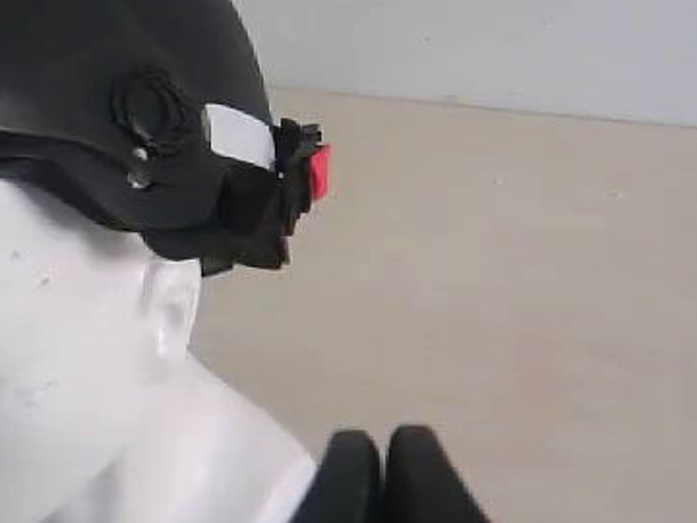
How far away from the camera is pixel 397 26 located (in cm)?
80.5

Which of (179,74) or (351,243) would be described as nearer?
(179,74)

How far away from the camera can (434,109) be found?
84.3cm

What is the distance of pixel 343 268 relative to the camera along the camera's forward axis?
0.725 metres

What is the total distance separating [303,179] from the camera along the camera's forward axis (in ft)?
1.325

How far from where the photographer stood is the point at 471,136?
81.0 centimetres

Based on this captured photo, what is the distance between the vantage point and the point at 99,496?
478 millimetres

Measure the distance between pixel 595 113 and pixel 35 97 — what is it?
0.596 m

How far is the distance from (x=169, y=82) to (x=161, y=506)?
266 millimetres

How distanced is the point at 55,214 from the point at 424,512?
0.251m

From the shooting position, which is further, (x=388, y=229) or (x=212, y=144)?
(x=388, y=229)

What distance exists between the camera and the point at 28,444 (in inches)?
14.08

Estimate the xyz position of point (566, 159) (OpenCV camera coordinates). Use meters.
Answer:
(0.177, -0.083, 0.769)

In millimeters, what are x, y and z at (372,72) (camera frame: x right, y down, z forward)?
(22, -170, 853)

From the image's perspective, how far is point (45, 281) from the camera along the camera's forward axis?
1.068 ft

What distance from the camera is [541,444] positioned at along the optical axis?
0.591 metres

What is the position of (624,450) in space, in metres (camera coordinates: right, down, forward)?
(0.168, 0.115, 0.580)

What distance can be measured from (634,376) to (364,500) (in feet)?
1.810

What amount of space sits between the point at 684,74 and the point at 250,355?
0.398 meters

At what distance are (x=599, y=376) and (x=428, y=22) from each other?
0.339 m

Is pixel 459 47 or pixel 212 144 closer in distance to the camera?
pixel 212 144
